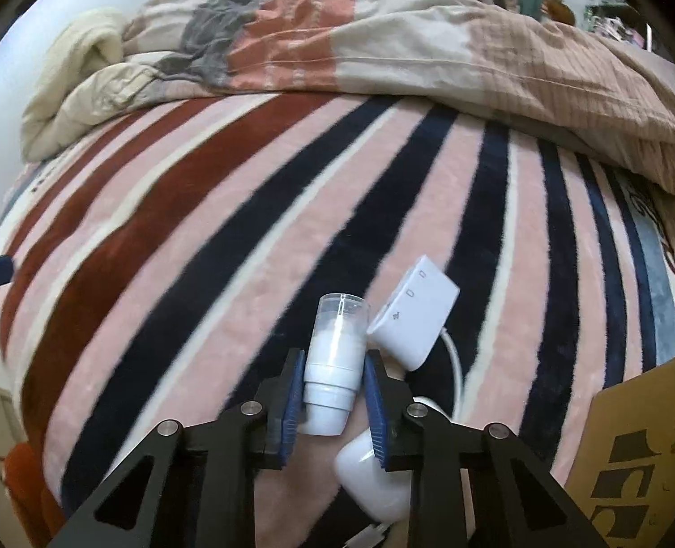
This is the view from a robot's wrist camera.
Does the white rounded charger at pixel (370, 486) appear deeper in the image than the white adapter box at pixel (413, 325)? Yes or no?
no
Work out how far the white rounded charger at pixel (370, 486) is from the spot at (370, 166). Report lengths in centimetres. Number only.
20.3
which is deeper the striped blanket at pixel (196, 260) or the spot at (229, 94)
spot at (229, 94)
what depth is the spot at (319, 208) at
Report lengths in centimetres. Number only.
17.6
Checking: how far is the spot at (207, 206) from my camera right now? Report lengths in centimetres. Number only.
17.9
Compare the depth of the spot at (365, 286) and the spot at (370, 166); which is closer to the camera?
spot at (365, 286)
Please give distance of the striped blanket at pixel (196, 260) from the white adapter box at pixel (413, 325). Report lengths in centimetres. Number only.
13.0
If you measured straight from the spot at (231, 142) to the spot at (207, 206) with a ruler, what would you get? Report lengths in centimetres. Number only.
9.1
